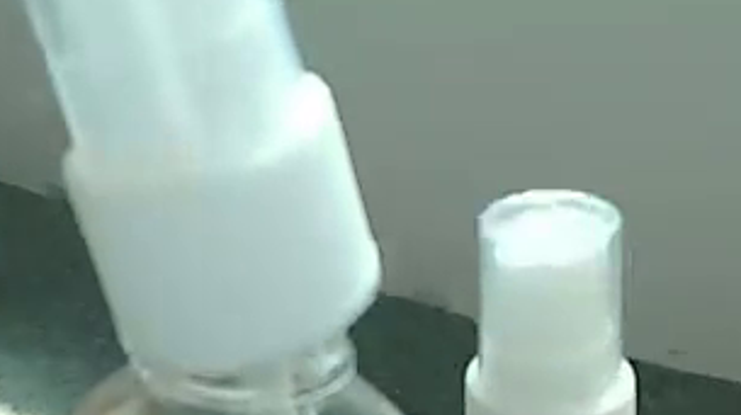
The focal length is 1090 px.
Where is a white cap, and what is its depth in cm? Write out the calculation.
Location: (550, 379)
Opposite edges: (477, 357), (623, 357)
Size in pixels = 623 - 477 = 146 px
Actual size: about 1.8 cm
Distance = focal length * actual size / size in pixels = 1090 * 1.8 / 146 = 13.4 cm
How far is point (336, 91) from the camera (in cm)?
37.5
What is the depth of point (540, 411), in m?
0.136
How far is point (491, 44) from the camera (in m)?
0.342
